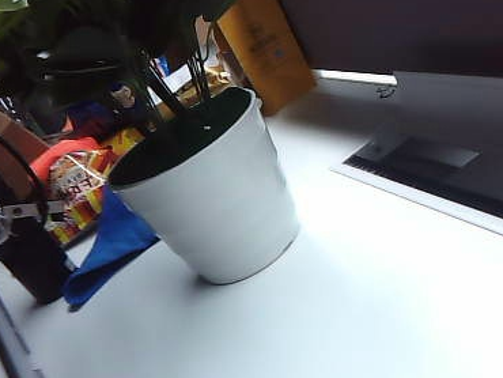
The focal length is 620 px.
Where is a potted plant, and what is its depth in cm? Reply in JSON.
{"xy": [74, 22], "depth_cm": 41.0}
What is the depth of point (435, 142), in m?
0.622
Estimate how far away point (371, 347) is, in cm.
43.3
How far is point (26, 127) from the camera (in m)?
1.181
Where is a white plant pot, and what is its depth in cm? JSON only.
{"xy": [219, 207], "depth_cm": 53.9}
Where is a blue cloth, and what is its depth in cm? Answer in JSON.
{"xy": [125, 234], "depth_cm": 82.5}
